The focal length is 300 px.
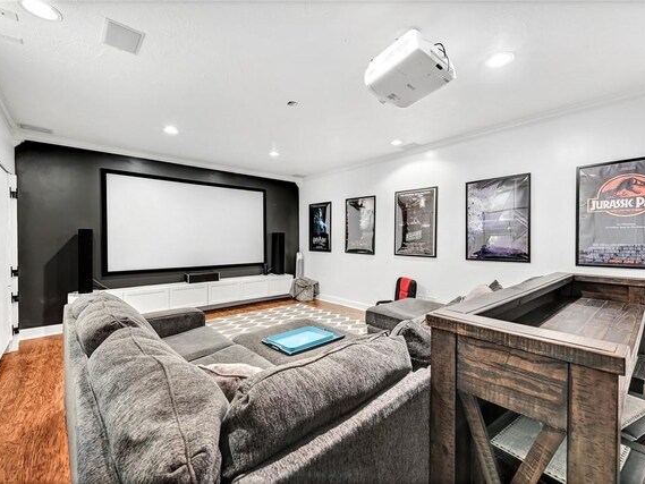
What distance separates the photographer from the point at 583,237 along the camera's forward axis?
3053 mm

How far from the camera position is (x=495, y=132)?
145 inches

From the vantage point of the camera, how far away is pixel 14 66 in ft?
7.59

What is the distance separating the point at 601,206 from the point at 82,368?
13.5 ft

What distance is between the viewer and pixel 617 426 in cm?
73

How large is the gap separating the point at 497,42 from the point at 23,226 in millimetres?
5413

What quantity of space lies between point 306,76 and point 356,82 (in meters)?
0.42

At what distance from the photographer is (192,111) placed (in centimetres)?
316

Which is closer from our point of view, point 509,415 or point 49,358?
point 509,415

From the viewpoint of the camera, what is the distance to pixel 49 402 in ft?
7.80

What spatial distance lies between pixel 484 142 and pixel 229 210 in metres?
4.30

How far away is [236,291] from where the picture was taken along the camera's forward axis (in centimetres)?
541

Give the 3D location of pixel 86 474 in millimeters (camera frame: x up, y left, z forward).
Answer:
(-528, 536, 690)

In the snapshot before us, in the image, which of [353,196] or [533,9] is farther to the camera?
[353,196]

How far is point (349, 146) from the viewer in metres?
4.38

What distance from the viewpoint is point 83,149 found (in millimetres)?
4277

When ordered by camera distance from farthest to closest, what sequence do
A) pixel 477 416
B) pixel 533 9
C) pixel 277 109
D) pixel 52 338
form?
pixel 52 338, pixel 277 109, pixel 533 9, pixel 477 416

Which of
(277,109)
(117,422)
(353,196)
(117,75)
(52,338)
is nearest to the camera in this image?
(117,422)

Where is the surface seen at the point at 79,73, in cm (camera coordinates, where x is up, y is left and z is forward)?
(134, 192, 241)

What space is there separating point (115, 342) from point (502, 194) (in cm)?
394

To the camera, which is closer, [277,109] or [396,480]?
[396,480]

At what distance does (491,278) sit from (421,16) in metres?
3.02

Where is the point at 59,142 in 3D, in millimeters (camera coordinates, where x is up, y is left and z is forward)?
(1330, 3505, 4046)
